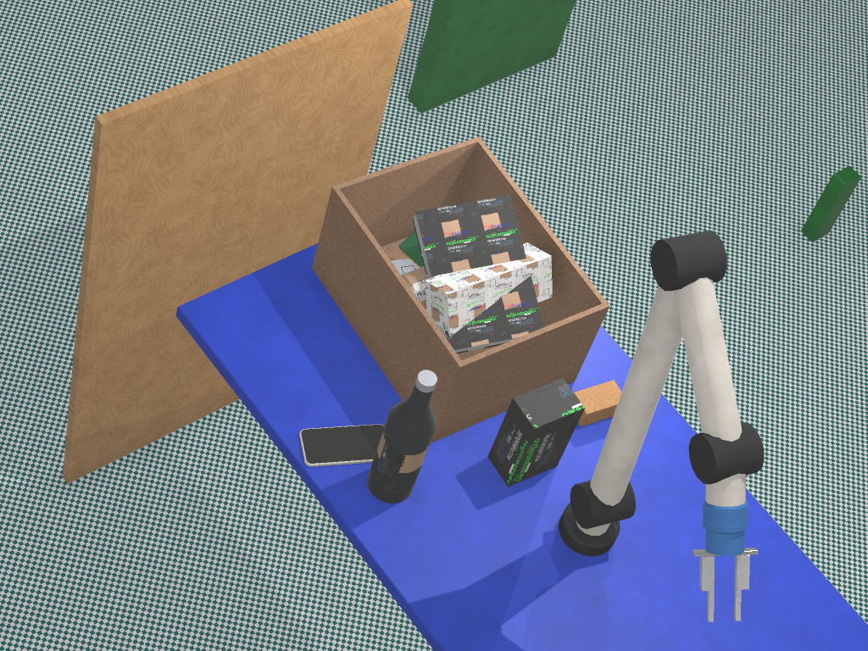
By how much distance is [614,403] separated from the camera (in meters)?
3.15

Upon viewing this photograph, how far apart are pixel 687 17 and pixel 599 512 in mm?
2652

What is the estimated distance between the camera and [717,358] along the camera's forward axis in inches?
101.20

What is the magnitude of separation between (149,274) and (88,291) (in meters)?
0.14

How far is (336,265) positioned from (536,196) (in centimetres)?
163.9

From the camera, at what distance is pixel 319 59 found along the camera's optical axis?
332.7 centimetres

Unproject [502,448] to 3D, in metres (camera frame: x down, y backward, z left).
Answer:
(0.202, -3.025, -0.112)

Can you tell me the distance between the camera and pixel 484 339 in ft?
9.96

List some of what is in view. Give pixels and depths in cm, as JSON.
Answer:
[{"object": "bottle", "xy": [403, 443], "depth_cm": 284.9}, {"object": "phone", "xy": [340, 444], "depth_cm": 302.3}]

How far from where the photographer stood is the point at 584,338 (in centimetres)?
308.6

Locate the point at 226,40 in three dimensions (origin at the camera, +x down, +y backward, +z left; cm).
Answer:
(-74.3, -482.1, 54.0)

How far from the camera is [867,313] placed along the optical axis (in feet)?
15.47

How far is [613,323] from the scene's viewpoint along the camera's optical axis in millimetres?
4519

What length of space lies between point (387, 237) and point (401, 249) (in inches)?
3.68

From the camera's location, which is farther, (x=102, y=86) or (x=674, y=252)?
(x=102, y=86)

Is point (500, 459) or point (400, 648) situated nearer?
point (500, 459)

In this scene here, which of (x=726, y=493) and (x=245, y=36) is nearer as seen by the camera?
(x=726, y=493)

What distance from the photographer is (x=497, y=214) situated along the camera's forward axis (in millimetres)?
3095
